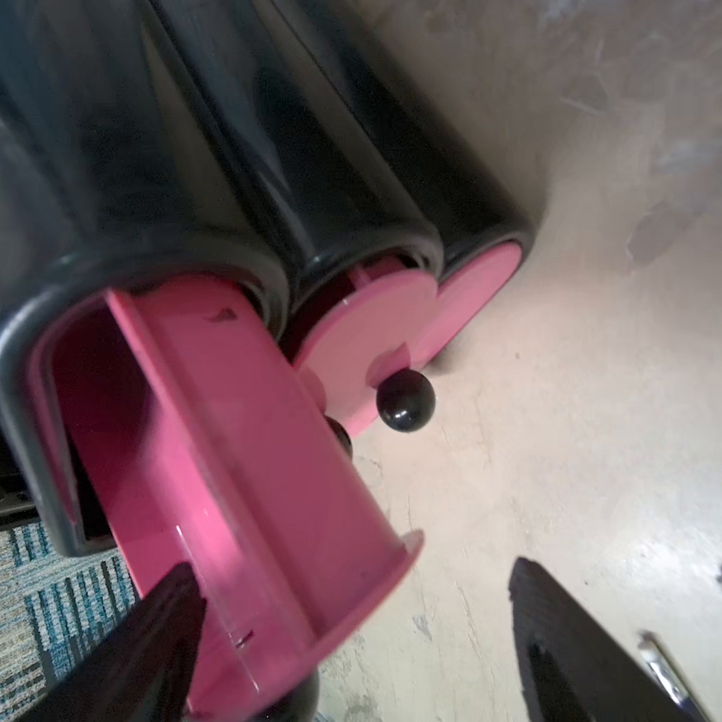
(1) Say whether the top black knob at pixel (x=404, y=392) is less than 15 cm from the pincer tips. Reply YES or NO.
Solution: YES.
